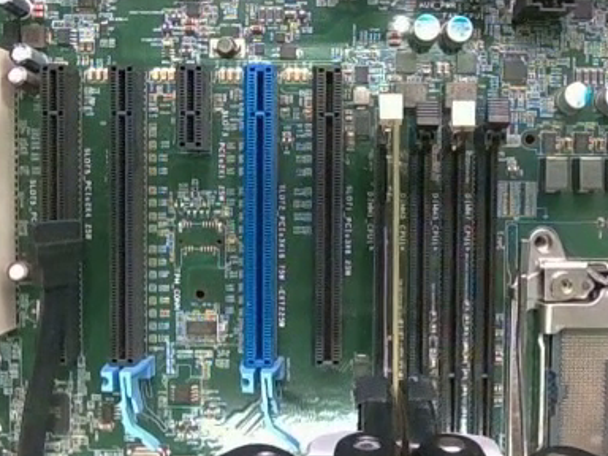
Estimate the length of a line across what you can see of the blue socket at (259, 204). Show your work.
Actual size ≈ 9.6 cm
Endpoints: (259, 62), (259, 383)
Apparent size = 383 - 62 = 321 px
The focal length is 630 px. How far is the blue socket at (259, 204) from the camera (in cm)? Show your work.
Depth = focal length * actual size / apparent size = 630 * 9.6 / 321 = 18.8 cm
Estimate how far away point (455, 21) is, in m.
0.186
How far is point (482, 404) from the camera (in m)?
0.195
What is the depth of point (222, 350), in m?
0.195
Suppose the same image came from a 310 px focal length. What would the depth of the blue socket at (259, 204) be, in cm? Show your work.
Depth = focal length * actual size / apparent size = 310 * 9.6 / 321 = 9.3 cm
